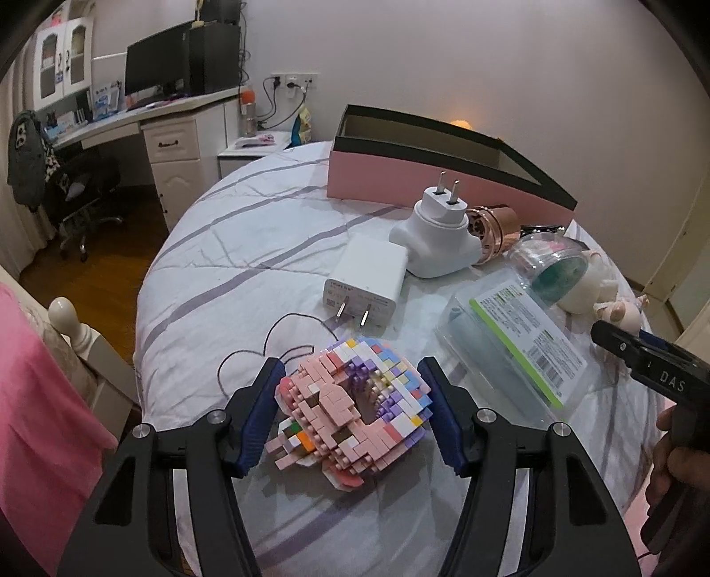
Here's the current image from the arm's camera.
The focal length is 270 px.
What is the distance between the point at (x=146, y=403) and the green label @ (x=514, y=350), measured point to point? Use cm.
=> About 17.8 cm apart.
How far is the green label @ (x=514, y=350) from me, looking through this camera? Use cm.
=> That's 10.6 cm.
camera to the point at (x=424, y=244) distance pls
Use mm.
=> Maybe 166 mm.
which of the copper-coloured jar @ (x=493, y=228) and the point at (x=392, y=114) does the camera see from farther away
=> The point at (x=392, y=114), it's more distant.
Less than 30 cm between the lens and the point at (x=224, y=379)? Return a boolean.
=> True
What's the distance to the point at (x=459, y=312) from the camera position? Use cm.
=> Close to 12.9 cm.
